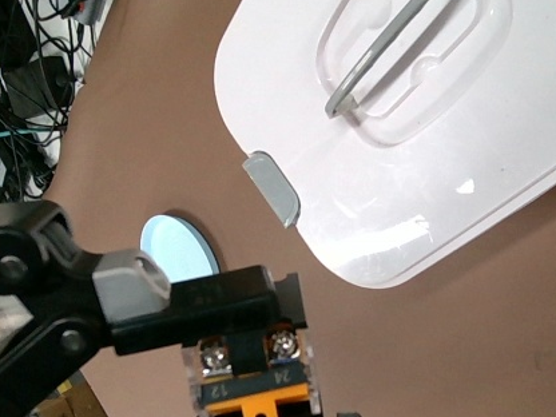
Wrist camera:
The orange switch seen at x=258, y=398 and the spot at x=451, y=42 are 0.25 metres apart.
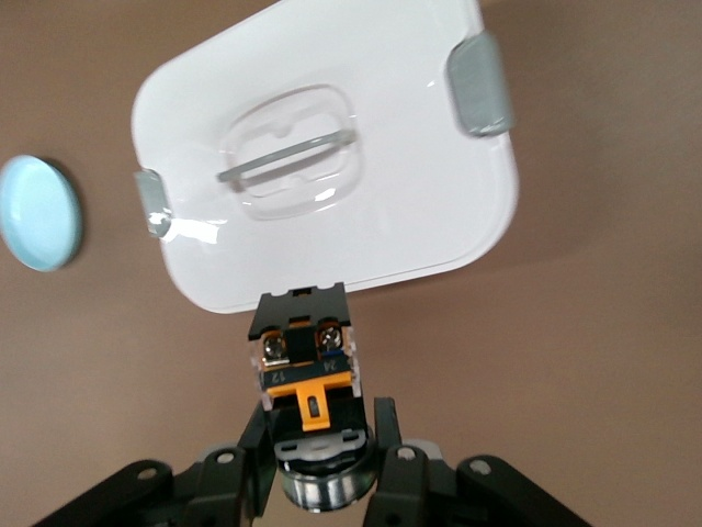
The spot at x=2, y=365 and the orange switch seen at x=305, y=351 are 0.99 metres apart.
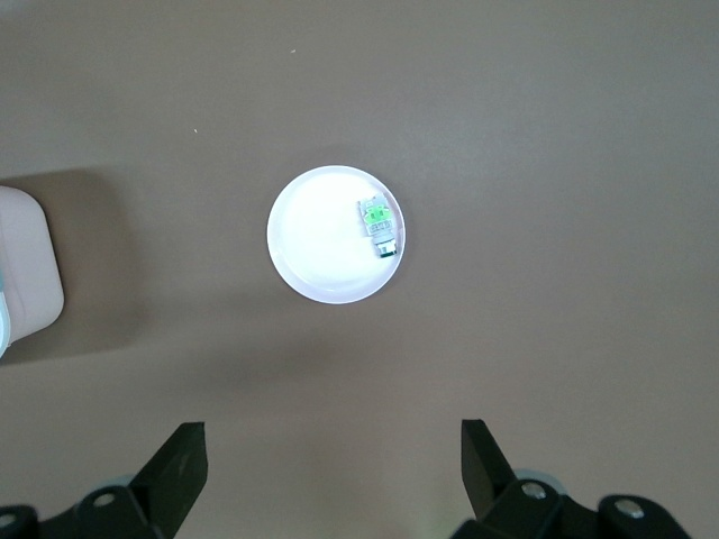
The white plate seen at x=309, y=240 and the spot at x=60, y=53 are 0.41 metres apart.
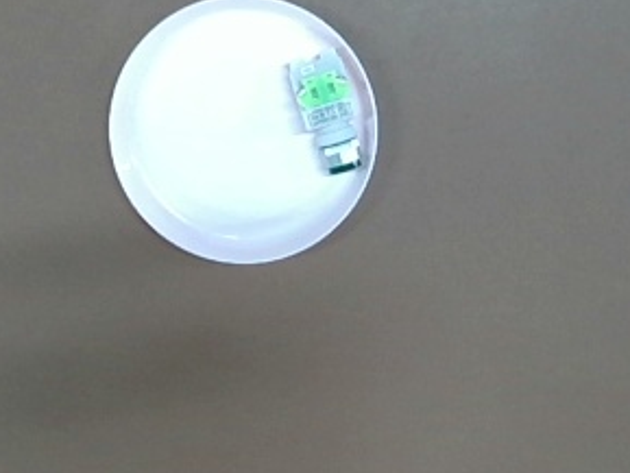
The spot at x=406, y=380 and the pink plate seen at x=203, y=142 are 0.23 metres apart.
